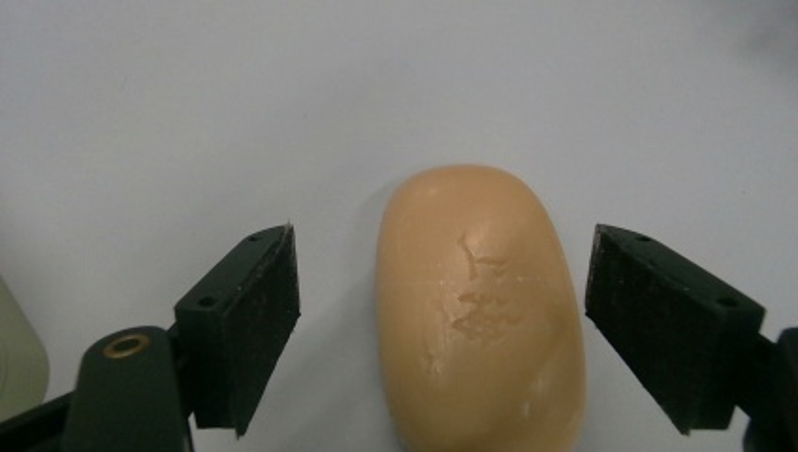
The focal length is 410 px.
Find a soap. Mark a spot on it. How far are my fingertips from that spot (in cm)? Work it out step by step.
Where the fingertips would meet: at (434, 253), depth: about 11.4 cm
Soap: at (482, 355), depth: about 10.5 cm
Ahead = object depth - fingertip depth = 10.5 - 11.4 = -0.9 cm
Right of the fingertips: about 1.2 cm
Down from the fingertips: about 2.6 cm
Distance = sqrt(ahead^2 + right^2 + down^2) = sqrt((-0.9)^2 + 1.2^2 + 2.6^2) = 3.0 cm
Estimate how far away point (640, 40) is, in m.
0.188
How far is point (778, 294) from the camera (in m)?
0.138
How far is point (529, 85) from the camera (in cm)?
17.6
